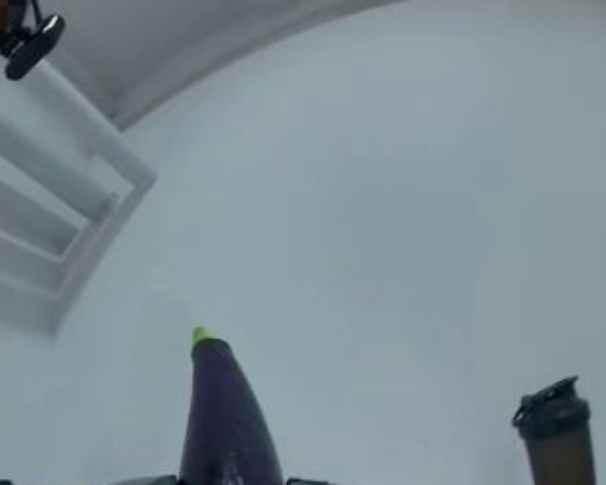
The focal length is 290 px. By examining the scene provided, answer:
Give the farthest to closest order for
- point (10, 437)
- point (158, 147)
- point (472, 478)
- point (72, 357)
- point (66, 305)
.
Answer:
point (158, 147) > point (66, 305) > point (72, 357) > point (10, 437) > point (472, 478)

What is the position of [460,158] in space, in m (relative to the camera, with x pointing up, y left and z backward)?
(0.217, -0.384, -0.732)

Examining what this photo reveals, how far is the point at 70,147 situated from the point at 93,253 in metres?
0.535

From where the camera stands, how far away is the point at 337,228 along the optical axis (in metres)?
0.710

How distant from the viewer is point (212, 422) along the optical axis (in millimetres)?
96

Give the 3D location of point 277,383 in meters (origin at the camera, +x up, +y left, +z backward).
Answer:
(-0.283, 0.043, -0.542)

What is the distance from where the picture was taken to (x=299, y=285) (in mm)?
654

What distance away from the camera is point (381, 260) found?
2.091ft

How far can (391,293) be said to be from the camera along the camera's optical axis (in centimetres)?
59.4

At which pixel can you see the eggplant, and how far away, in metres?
(229, 447), 0.087 metres

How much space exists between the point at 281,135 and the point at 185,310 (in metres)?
0.608

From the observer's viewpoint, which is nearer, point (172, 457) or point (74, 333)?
point (172, 457)

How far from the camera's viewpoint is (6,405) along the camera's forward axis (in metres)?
0.483

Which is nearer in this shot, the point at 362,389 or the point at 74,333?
the point at 362,389

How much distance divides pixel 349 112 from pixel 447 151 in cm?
30.9

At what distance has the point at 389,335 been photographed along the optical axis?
1.799 feet

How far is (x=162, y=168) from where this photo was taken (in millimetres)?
1073

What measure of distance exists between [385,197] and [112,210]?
3.216 ft
